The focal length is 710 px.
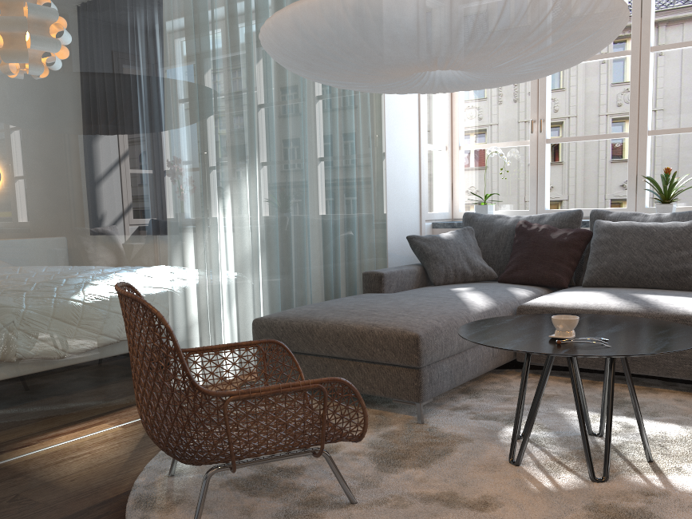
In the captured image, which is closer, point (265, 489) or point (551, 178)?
point (265, 489)

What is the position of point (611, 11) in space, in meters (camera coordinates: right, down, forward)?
(0.93, -0.86, 2.52)

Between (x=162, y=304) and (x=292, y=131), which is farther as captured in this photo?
(x=292, y=131)

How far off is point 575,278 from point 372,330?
194cm

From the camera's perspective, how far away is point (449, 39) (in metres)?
2.44

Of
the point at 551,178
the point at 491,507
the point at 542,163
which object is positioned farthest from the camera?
the point at 551,178

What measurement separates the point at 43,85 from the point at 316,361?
1.63 metres

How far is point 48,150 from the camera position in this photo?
2826 millimetres

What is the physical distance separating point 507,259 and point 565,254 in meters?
0.42

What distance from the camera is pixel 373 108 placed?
468 centimetres

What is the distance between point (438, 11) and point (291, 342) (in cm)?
166

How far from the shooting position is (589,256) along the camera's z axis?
4.17 meters

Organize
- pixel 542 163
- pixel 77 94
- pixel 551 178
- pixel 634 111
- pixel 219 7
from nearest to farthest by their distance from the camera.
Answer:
1. pixel 77 94
2. pixel 219 7
3. pixel 634 111
4. pixel 542 163
5. pixel 551 178

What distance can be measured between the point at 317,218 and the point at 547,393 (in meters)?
1.67

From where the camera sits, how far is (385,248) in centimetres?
483

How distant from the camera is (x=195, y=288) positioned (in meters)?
3.45

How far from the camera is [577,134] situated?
198ft

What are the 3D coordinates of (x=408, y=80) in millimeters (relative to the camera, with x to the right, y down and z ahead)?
(266, -763, 3074)

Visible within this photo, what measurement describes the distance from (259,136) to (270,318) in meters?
1.00

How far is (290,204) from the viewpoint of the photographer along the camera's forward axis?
4015mm

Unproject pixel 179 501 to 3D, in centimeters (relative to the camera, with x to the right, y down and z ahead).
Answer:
(-54, 78, 223)

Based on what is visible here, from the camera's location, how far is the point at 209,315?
3.53 m

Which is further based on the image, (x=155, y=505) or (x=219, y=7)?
(x=219, y=7)
